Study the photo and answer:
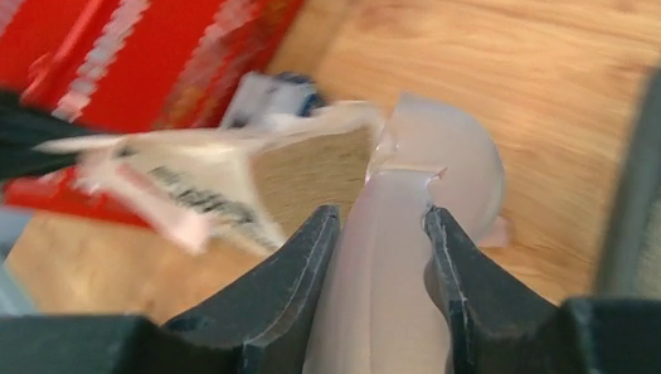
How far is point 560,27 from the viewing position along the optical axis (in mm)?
492

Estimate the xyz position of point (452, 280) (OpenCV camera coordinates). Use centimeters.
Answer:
(2.1, 1.6, 9.2)

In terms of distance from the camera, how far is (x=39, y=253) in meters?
0.848

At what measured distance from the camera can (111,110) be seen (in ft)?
1.854

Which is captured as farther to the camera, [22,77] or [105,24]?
[22,77]

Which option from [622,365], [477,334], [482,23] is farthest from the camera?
[482,23]

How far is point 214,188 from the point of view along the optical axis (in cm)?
34.5

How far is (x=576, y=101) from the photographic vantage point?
463mm

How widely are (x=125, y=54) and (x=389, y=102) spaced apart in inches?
10.75

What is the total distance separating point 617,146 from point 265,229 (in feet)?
0.975

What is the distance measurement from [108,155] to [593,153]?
37.0 centimetres

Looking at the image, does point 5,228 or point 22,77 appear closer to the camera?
point 22,77

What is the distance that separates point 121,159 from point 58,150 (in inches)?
1.95

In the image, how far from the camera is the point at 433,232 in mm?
122

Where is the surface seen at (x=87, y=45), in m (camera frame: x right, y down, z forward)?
(-0.226, -0.133, 0.518)

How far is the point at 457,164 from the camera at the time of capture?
0.561 feet

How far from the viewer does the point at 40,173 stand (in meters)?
0.348

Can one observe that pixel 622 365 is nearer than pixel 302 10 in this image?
Yes

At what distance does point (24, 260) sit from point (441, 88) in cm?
69.1

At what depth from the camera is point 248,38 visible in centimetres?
66.3

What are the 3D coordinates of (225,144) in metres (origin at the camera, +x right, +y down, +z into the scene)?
(-0.061, -0.026, 0.326)

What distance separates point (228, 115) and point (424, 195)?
21.45 inches

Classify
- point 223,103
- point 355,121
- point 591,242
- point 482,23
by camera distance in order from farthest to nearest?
point 223,103 > point 482,23 > point 591,242 > point 355,121
